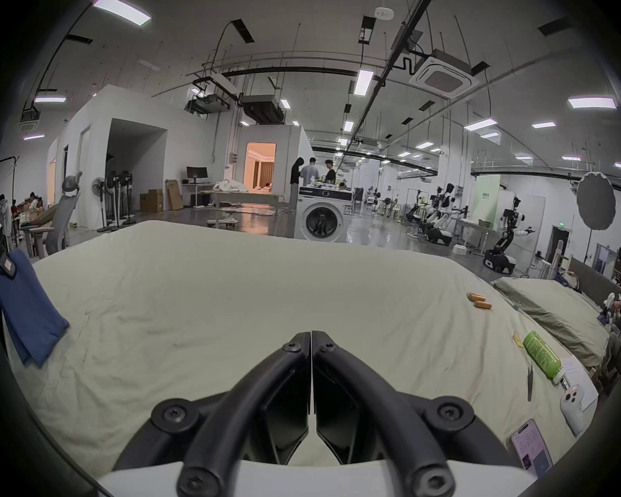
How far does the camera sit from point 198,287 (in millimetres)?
459

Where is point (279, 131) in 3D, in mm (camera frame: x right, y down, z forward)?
(-1138, -4237, 6196)

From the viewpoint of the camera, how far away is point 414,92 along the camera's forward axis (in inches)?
199.07

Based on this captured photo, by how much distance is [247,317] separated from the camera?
15.20 inches

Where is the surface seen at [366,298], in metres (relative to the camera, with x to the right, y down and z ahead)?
(0.153, 0.138, 0.509)

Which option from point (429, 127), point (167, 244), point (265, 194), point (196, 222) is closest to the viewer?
point (167, 244)

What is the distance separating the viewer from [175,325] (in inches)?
12.35

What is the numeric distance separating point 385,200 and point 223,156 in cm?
618.3

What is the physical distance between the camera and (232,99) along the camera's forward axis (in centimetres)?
511.6

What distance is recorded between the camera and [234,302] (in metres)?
0.428

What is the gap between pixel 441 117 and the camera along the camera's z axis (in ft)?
16.912

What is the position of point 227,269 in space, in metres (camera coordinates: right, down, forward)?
(-0.262, 0.067, 0.582)

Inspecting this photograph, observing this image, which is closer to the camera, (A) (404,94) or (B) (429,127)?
(A) (404,94)

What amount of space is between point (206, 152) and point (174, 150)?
1.591 meters

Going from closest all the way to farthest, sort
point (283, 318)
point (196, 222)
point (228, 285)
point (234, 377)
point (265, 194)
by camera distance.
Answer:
point (234, 377), point (283, 318), point (228, 285), point (265, 194), point (196, 222)

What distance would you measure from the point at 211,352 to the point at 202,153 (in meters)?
7.282

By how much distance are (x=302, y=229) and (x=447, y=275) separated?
163.3cm

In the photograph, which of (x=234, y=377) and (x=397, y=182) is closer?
(x=234, y=377)

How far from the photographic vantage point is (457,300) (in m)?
0.509

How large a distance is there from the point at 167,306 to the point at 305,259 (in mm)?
502

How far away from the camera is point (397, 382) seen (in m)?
0.250

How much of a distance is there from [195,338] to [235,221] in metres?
3.242
